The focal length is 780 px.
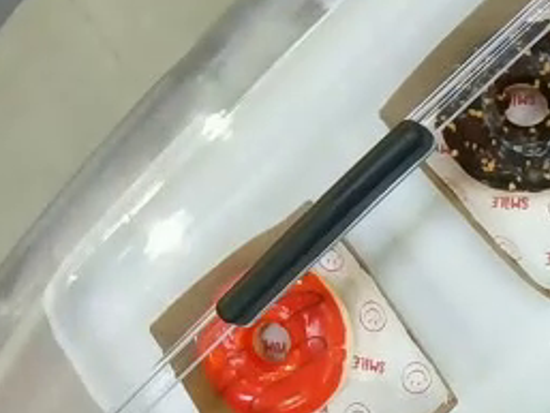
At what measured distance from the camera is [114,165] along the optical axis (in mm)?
355

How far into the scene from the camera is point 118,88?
1.60 m

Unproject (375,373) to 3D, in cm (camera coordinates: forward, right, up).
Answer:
(43.5, 5.7, -9.6)

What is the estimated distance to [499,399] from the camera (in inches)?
15.91

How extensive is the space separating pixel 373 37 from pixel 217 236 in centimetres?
15.5

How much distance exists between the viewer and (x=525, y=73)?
393mm

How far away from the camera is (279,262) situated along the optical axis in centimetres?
25.8

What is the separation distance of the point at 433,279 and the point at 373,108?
0.11 meters

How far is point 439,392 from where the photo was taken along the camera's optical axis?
416 mm

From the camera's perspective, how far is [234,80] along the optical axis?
0.32 metres

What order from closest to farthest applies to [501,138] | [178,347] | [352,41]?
1. [178,347]
2. [501,138]
3. [352,41]

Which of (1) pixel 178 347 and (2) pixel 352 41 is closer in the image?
(1) pixel 178 347

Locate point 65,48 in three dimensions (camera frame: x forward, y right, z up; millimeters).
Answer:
(1675, -475, 351)

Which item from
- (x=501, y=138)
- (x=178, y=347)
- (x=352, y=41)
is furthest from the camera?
(x=352, y=41)

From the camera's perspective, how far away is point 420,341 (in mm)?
427

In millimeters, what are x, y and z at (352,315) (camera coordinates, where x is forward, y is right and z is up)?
(443, 44, -63)

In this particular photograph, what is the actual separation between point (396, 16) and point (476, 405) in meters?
0.23

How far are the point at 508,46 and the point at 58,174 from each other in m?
1.50

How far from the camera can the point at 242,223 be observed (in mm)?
479

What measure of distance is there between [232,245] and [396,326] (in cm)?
11.6

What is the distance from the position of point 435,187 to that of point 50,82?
4.641ft
